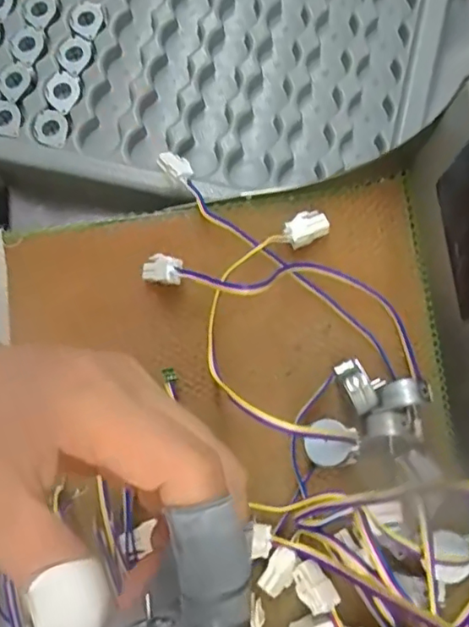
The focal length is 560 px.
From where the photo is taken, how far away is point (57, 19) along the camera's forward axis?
41.5cm

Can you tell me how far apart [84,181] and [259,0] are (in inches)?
7.56

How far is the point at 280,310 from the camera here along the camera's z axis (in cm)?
32.2

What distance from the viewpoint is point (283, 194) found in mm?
334

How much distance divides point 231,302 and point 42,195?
7.20 inches

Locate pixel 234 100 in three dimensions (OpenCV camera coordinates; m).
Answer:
(0.000, -0.152, 0.400)

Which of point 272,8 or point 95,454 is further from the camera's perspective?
point 272,8

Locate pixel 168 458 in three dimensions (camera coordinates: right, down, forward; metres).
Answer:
(-0.016, 0.035, 0.133)

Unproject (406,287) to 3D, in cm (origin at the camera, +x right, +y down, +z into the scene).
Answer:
(9.5, -1.4, 31.4)

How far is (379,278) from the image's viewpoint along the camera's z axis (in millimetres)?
321

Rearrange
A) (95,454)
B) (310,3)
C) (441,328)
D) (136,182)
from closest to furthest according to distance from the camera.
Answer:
1. (95,454)
2. (441,328)
3. (136,182)
4. (310,3)

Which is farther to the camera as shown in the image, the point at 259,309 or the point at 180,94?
the point at 180,94

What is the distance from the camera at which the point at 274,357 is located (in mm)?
326

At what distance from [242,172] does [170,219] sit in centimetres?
9.2

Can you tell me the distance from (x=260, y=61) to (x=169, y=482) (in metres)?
0.356

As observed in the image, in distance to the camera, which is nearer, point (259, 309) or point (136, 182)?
point (259, 309)

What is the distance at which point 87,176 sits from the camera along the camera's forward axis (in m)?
0.372

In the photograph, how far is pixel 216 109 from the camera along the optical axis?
0.405m

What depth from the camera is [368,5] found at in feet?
1.367

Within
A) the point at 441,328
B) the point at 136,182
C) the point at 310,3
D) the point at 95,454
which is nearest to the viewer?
the point at 95,454

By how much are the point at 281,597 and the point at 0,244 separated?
0.257 meters

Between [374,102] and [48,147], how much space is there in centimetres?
23.3

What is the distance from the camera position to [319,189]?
331 mm
